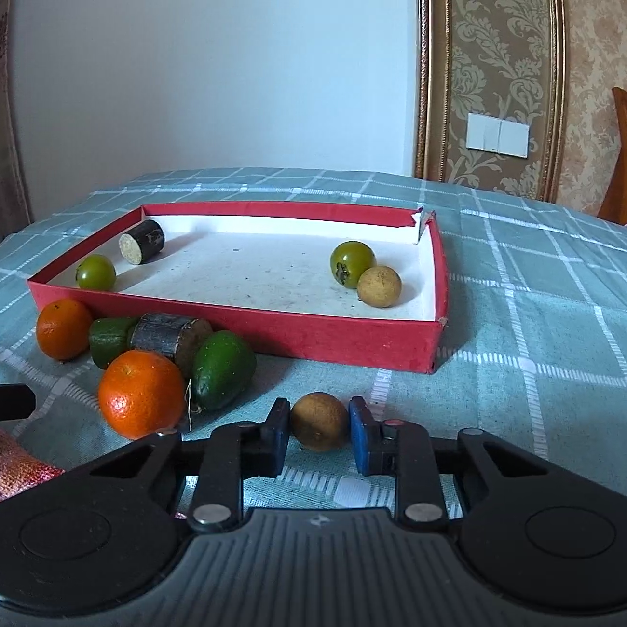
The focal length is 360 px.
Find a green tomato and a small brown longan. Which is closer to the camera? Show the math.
Green tomato: pixel (96, 272), depth ≈ 24.9 cm
Small brown longan: pixel (319, 421), depth ≈ 12.6 cm
Comparison: 12.6 < 24.9
Closer to the camera: small brown longan
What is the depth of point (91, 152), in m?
0.841
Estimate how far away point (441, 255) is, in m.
0.244
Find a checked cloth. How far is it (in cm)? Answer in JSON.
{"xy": [538, 337], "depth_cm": 22.1}
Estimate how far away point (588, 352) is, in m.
0.206
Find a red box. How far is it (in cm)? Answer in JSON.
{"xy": [336, 337], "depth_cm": 18.8}
